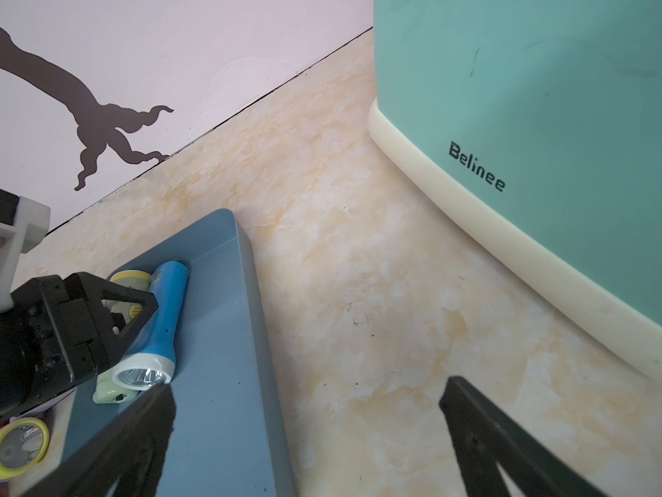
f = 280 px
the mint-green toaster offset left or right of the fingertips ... Right by 10.3 centimetres.
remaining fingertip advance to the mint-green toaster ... 7.3 centimetres.
